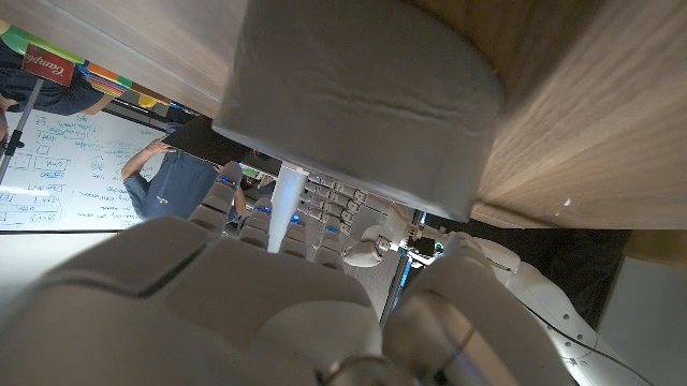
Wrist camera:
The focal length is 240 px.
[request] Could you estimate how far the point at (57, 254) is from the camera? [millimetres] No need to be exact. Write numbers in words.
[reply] one thousand four hundred six millimetres
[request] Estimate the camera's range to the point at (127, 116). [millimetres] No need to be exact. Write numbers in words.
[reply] one thousand four hundred thirty-eight millimetres
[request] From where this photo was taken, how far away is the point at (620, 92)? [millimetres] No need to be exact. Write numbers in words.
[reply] seventy-four millimetres
